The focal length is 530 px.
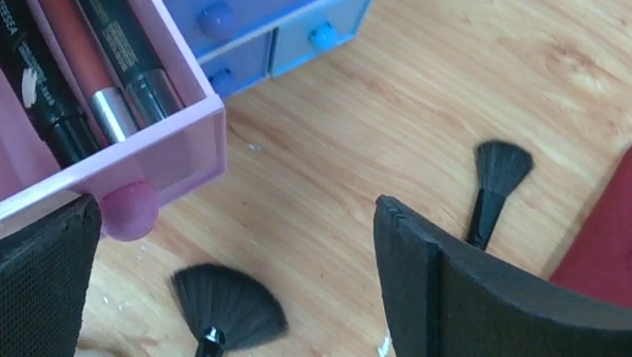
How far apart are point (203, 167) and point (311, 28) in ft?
0.695

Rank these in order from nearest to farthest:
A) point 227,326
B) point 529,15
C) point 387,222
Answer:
point 387,222, point 227,326, point 529,15

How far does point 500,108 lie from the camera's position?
40.6cm

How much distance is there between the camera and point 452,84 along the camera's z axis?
40.5cm

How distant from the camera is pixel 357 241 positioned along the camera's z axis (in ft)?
1.212

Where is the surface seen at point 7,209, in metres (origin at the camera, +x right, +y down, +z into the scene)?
(-0.071, 0.007, 0.114)

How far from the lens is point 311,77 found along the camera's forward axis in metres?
0.391

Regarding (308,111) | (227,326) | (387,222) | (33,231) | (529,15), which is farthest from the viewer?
(529,15)

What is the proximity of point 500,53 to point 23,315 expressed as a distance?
0.396 m

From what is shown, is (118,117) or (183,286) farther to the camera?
(183,286)

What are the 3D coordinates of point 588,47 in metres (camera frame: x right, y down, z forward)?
(0.211, -0.103, 0.429)

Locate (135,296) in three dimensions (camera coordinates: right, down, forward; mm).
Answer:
(-118, 77, 340)

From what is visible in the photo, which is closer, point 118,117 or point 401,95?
point 118,117

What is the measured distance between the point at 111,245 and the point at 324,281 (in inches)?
5.69

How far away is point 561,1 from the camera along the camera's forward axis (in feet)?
1.427

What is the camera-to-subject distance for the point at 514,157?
0.383 meters

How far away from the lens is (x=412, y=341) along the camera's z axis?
0.116 m

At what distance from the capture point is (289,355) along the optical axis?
0.347 meters

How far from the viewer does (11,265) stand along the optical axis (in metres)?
0.090

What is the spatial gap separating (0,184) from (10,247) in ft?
0.219

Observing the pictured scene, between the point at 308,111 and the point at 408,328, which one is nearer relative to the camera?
the point at 408,328

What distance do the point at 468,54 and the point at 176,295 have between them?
278 millimetres

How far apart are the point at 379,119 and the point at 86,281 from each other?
0.945ft
